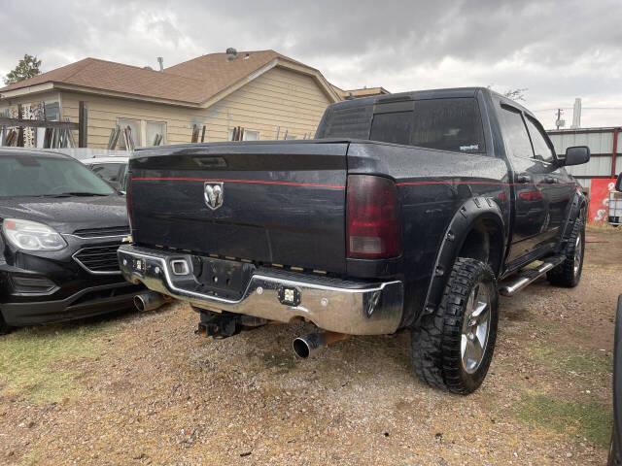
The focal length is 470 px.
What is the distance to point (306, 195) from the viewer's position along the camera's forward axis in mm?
2283

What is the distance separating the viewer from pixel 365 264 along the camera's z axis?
2.16 m

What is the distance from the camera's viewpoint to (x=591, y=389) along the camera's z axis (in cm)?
302

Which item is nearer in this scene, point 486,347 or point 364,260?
point 364,260

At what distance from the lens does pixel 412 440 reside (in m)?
2.50

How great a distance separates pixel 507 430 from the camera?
2.58m

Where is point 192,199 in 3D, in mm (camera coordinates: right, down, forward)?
(-690, -196, 2756)

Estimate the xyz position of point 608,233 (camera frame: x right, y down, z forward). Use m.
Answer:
(6.79, 0.01, 10.75)

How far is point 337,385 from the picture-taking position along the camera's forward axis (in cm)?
309

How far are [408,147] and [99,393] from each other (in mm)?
2461

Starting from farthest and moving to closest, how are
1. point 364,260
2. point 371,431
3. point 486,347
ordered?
point 486,347, point 371,431, point 364,260

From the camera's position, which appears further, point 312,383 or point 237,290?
point 312,383

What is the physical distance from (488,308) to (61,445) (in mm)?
2630

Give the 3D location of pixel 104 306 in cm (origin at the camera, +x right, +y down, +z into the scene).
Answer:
(-181, 64, 414)

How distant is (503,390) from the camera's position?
3.03 meters

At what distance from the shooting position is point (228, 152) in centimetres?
254

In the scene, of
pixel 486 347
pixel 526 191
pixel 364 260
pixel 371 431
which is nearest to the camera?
pixel 364 260

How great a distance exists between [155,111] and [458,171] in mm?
11410

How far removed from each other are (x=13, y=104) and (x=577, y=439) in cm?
1497

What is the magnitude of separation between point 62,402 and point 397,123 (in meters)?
3.21

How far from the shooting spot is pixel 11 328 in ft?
13.7

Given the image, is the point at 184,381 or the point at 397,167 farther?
the point at 184,381

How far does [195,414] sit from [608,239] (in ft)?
32.6
